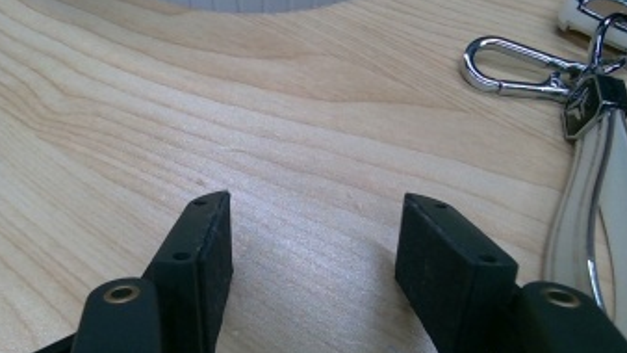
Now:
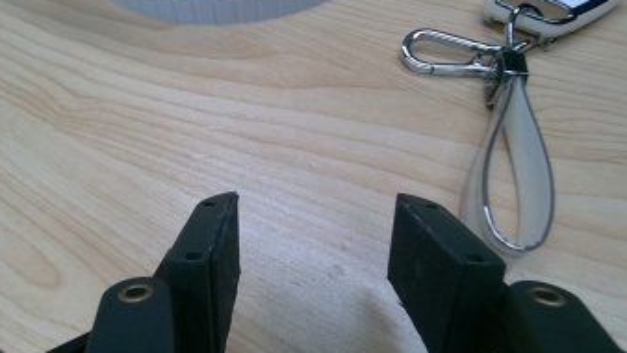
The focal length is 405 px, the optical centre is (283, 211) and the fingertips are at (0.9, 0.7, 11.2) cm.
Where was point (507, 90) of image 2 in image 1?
[605, 125]
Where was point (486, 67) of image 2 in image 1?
[565, 90]
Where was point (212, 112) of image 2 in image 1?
[232, 126]
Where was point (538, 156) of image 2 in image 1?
out of view
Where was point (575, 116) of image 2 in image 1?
out of view
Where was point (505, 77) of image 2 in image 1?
[601, 108]
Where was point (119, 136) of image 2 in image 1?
[117, 151]
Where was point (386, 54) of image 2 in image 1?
[443, 64]
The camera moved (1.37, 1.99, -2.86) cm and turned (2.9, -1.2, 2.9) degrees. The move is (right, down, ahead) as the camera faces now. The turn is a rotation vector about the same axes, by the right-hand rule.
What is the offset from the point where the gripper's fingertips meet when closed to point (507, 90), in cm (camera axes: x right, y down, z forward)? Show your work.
Match in image 1: (605, 125)
Lens distortion: small
Corrected for the turn = (605, 125) rotated by (-2.9, 1.2, -2.9) degrees = (611, 129)
Shift in x = 611 - 507 = 104 px
Pixels from centre = 611 - 283 = 328 px
Depth = (focal length · move right - pixels from centre · move ahead) / shift = (405 · 1.37 - 328 · (-2.86)) / 104 = (554.85 - (-938.08)) / 104 = 1492.93 / 104 = 14.4 cm
Right of the camera = (x - centre x) · depth / focal length = (507 - 283) · 14.4 / 405 = 8.0 cm
Down from the camera = (y - centre y) · depth / focal length = (90 - 211) · 14.4 / 405 = -4.3 cm
From the fingertips = (right, down, depth) - fingertips = (8.0, -4.3, 14.4) - (0.9, 0.7, 11.2) = (7.1, -5.0, 3.2) cm
Would closing now pinch that exact spot? no
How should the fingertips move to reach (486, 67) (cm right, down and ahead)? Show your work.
Match in image 1: (565, 90)
Lens distortion: small
Corrected for the turn = (565, 90) rotated by (-2.9, 1.2, -2.9) degrees = (567, 96)
Shift in x = 567 - 486 = 81 px
Pixels from centre = 567 - 283 = 284 px
Depth = (focal length · move right - pixels from centre · move ahead) / shift = (405 · 1.37 - 284 · (-2.86)) / 81 = (554.85 - (-812.24)) / 81 = 1367.09 / 81 = 16.9 cm
Right of the camera = (x - centre x) · depth / focal length = (486 - 283) · 16.9 / 405 = 8.5 cm
Down from the camera = (y - centre y) · depth / focal length = (67 - 211) · 16.9 / 405 = -6.0 cm
From the fingertips = (right, down, depth) - fingertips = (8.5, -6.0, 16.9) - (0.9, 0.7, 11.2) = (7.6, -6.7, 5.7) cm
Would closing now pinch that exact spot? no
